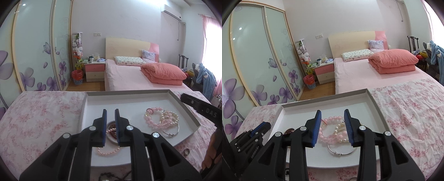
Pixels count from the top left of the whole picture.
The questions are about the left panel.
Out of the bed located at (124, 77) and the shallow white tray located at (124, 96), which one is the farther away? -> the bed
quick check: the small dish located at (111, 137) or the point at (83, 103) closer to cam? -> the small dish located at (111, 137)
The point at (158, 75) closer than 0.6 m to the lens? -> no
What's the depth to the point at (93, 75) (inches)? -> 74.0 in
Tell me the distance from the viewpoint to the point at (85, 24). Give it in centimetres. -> 151.9 cm
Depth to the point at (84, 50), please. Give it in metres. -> 1.863 m
